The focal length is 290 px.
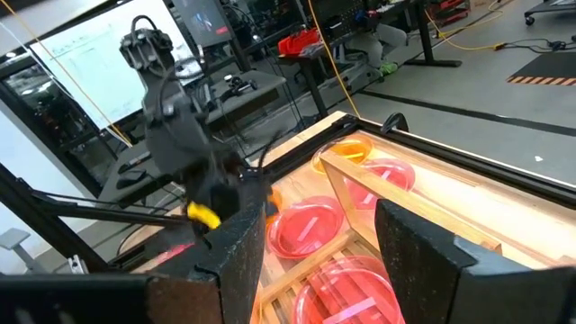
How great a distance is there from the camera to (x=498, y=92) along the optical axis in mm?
2294

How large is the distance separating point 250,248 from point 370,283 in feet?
1.25

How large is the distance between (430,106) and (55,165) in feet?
12.04

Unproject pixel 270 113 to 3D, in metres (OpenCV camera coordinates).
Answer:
(-0.304, -0.637, 3.802)

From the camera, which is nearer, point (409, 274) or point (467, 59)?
point (409, 274)

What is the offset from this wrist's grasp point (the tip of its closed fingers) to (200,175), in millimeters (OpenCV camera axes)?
(-126, -4, 250)

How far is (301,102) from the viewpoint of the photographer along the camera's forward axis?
3.82 m

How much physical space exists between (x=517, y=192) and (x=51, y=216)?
2.796 feet

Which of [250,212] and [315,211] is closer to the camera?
[250,212]

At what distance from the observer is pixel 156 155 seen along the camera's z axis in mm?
321

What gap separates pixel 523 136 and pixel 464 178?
67.04 inches

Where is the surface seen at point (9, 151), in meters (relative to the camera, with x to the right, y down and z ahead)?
(-2.560, -0.102, 2.603)

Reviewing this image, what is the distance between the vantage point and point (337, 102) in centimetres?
351.7

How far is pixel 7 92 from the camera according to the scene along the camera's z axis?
110.34 inches

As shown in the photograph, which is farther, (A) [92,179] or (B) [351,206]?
(A) [92,179]

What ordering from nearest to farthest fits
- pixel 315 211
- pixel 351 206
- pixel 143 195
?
pixel 351 206 → pixel 315 211 → pixel 143 195

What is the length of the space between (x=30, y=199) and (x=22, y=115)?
314.0 cm

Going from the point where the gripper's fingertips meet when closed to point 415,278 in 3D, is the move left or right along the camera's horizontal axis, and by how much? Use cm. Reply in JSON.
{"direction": "right", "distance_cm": 2.1}

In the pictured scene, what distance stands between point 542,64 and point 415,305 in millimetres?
3157

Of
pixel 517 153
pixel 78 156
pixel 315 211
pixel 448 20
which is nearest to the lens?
pixel 315 211

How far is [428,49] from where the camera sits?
3267 mm

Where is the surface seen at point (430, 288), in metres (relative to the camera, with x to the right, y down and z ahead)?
(0.033, 0.030, 0.069)

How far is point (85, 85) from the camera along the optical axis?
115.11 inches

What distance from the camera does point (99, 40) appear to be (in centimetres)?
289.1

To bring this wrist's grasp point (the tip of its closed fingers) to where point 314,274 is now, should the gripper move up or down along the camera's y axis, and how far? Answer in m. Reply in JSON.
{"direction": "down", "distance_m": 0.161}

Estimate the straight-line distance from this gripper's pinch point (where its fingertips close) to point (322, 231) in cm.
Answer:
44.9

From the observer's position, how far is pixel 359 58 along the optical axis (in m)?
3.53
